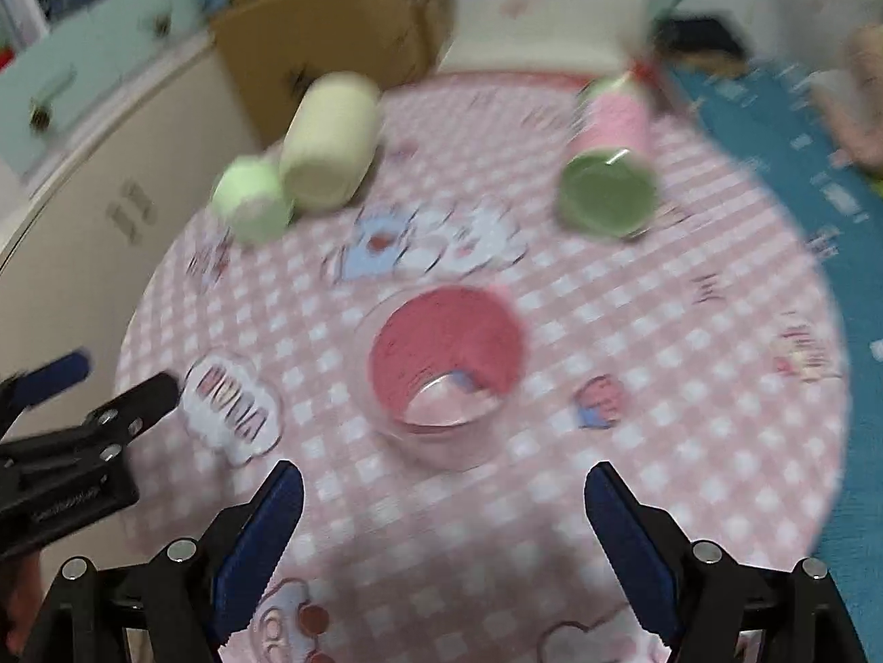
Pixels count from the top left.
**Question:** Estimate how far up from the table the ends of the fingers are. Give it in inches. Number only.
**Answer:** 2.8

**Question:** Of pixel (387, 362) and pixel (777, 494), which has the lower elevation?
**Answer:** pixel (777, 494)

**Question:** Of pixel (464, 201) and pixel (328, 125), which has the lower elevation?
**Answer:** pixel (464, 201)

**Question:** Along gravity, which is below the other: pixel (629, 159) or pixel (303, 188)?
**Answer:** pixel (303, 188)

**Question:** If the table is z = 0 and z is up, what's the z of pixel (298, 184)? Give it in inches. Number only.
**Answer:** 1.5

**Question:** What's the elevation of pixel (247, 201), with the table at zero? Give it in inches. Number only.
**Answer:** 1.8

